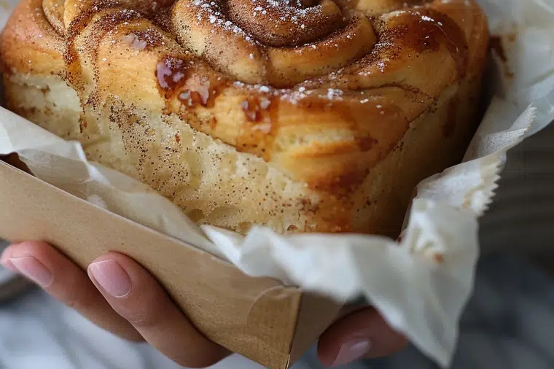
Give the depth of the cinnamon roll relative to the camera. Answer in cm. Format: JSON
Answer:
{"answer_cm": 35}
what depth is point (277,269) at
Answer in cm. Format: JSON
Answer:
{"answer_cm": 33}
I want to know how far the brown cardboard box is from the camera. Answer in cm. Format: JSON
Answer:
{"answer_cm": 34}
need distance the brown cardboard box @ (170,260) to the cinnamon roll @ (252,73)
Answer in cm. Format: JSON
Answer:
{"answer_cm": 6}
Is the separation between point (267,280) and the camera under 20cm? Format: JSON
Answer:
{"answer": false}
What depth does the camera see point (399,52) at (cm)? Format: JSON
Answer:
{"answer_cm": 36}
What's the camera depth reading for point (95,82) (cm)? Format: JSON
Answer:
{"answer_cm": 36}
